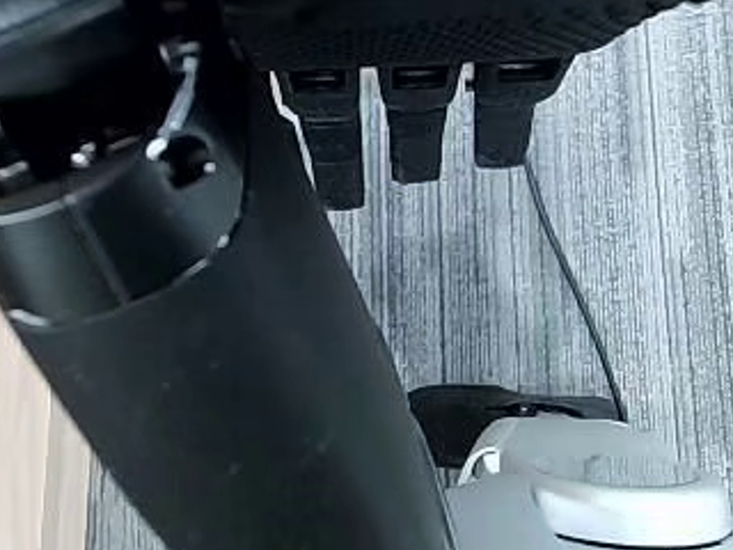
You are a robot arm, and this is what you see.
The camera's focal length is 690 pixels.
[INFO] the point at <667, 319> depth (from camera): 22in
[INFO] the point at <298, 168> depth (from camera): 3in
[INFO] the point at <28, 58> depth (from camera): 2in
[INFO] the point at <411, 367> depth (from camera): 24in
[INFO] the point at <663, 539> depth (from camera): 10in
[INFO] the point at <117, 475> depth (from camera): 3in
